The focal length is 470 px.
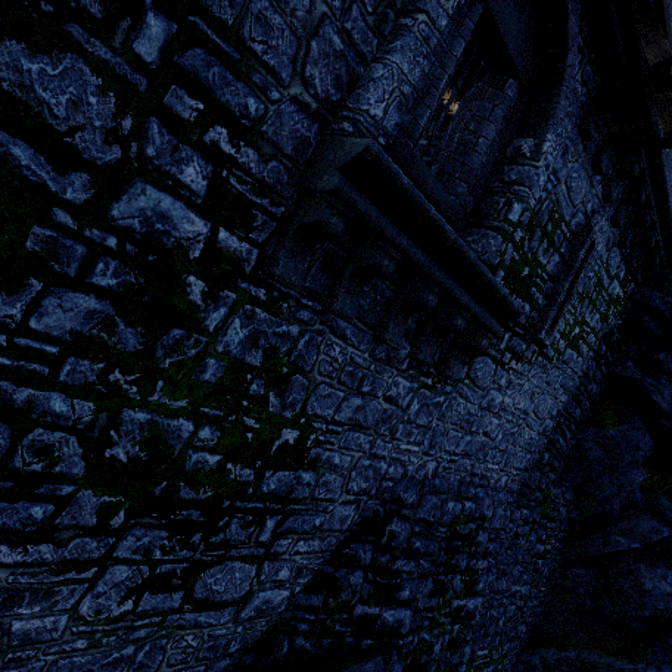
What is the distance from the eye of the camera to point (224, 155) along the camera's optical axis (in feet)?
11.6

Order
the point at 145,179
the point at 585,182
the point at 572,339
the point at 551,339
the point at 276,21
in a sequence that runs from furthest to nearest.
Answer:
the point at 572,339 → the point at 551,339 → the point at 585,182 → the point at 276,21 → the point at 145,179

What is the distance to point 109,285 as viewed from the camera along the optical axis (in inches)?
130

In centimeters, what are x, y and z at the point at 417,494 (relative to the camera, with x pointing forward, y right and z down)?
(769, 126, 246)

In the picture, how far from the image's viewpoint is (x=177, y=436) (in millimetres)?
4190

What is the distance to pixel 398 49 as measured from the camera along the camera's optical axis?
4.16m

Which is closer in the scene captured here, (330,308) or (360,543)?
(330,308)

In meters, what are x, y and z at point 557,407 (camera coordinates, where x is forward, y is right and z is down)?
(11.52, 5.15, 1.63)

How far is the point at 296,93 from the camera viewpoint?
3.78 metres

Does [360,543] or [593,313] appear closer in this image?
[360,543]

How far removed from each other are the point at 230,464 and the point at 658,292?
12483 mm

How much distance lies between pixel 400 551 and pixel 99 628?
14.8 feet

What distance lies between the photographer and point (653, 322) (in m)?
13.0

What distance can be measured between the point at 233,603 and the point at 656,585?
519 inches

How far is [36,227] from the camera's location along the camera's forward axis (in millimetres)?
2837

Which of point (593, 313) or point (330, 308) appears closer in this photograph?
point (330, 308)

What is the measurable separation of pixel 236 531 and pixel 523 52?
7.03 m

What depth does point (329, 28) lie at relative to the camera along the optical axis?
377cm

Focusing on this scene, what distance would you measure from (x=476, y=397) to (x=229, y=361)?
5236 mm

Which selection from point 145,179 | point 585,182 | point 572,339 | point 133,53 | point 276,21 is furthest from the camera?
point 572,339

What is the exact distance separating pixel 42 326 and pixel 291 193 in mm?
2239

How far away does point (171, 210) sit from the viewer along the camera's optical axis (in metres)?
3.40

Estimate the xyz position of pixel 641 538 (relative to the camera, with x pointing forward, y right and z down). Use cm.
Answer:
(1373, 824, 544)
